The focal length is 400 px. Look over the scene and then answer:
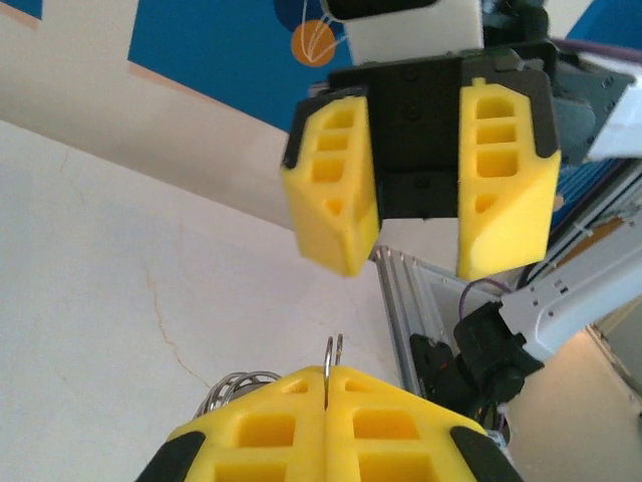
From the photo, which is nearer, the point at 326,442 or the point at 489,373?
the point at 326,442

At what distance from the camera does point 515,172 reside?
0.362 ft

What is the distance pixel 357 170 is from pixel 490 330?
1.245 feet

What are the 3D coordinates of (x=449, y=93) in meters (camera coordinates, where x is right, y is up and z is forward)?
(0.049, 0.056, 0.149)

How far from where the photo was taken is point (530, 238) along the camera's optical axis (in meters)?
0.107

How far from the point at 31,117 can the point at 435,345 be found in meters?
0.704

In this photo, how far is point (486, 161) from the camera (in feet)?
0.366

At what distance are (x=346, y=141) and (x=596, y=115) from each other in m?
0.186

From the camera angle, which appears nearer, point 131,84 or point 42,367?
point 42,367

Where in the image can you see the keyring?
(332, 353)

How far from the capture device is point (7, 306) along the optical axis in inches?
13.91

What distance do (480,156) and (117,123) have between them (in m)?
0.633

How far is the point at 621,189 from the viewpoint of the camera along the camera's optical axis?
670 millimetres

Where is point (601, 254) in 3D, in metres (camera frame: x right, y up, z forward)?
(0.283, -0.014, 0.395)

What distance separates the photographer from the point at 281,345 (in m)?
0.460

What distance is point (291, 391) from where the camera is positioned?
7.9 centimetres

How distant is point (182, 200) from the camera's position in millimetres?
582

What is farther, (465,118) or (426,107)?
(426,107)
